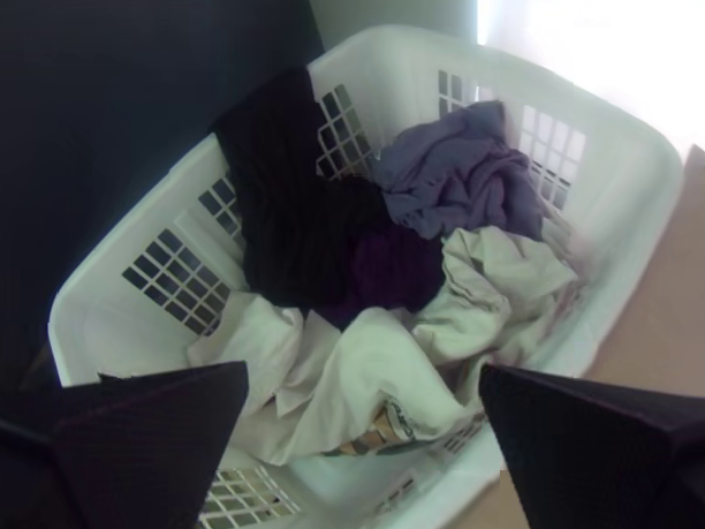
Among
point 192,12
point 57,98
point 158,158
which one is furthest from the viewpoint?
point 158,158

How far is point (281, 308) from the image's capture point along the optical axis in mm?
418

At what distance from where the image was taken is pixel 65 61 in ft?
1.98

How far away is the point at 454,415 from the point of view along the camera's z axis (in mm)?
312

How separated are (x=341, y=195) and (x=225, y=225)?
148 millimetres

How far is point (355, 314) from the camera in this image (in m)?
0.46

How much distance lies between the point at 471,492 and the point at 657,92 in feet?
2.04

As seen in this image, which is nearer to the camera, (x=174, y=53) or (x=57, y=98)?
(x=57, y=98)

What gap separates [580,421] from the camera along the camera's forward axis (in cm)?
6.2

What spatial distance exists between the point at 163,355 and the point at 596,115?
56.2cm

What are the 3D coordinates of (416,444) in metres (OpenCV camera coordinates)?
(0.062, 0.177, 0.360)

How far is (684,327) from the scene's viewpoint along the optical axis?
21.5cm

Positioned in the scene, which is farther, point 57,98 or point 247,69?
point 247,69

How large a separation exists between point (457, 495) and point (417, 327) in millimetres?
214

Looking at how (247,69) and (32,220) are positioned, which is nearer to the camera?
(32,220)

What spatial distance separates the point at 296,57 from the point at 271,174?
32.69 inches

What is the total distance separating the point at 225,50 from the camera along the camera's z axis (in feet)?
2.93

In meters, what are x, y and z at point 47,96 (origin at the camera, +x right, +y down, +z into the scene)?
(-0.666, -0.370, 0.619)

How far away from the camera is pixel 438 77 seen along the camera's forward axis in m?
0.44

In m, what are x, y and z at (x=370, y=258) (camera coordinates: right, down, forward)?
(0.021, -0.007, 0.464)

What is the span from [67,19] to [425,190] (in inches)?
32.04

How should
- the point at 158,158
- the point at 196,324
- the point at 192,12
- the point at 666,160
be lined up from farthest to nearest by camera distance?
1. the point at 158,158
2. the point at 192,12
3. the point at 196,324
4. the point at 666,160

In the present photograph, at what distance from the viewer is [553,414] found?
7.2 centimetres
